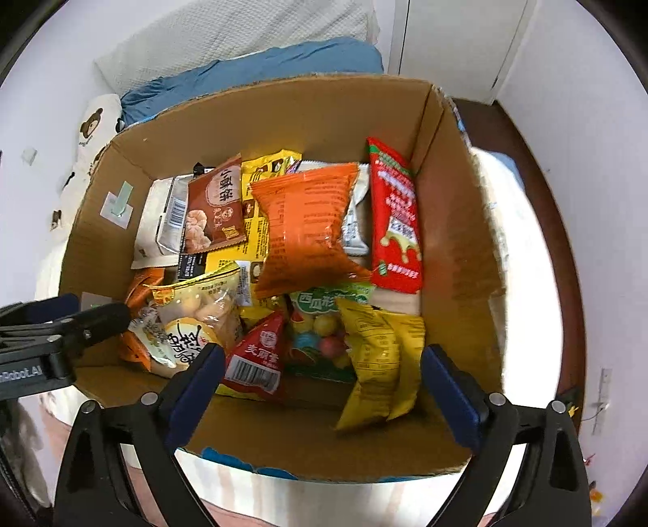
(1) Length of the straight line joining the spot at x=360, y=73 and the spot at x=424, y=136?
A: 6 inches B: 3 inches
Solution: B
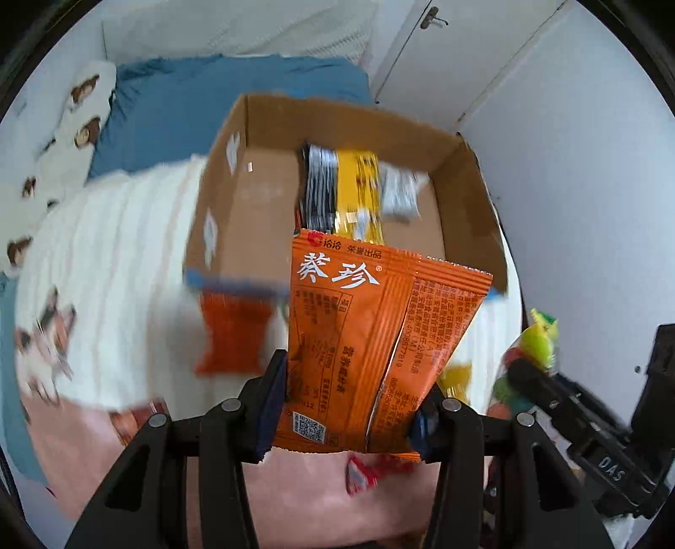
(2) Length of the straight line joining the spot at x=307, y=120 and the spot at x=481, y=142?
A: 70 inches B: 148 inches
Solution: A
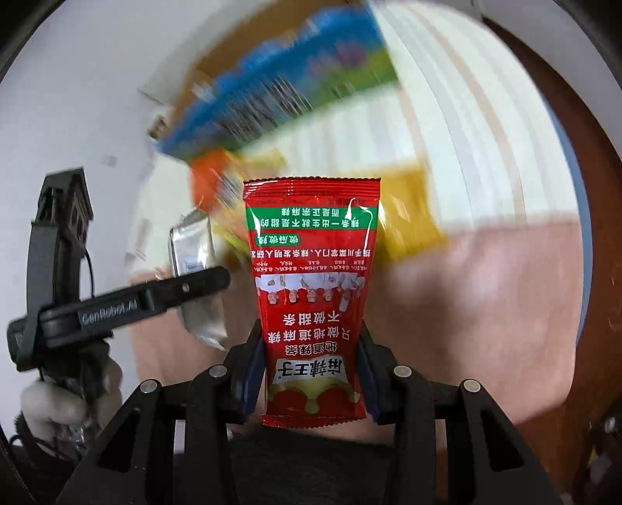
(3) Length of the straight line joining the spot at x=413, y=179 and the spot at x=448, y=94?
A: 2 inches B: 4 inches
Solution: B
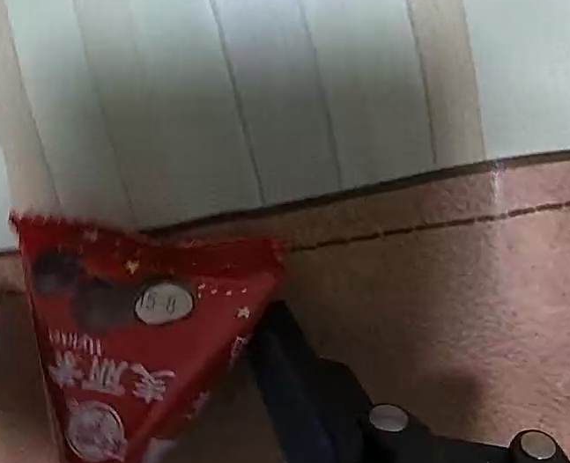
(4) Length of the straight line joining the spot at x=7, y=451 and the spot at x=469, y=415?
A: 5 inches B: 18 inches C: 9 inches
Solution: A
